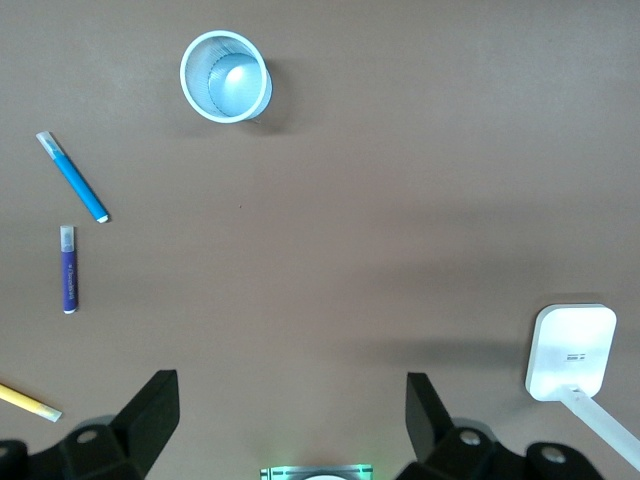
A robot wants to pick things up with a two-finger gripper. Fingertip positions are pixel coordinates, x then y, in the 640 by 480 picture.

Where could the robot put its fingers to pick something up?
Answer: [[229, 62], [232, 18]]

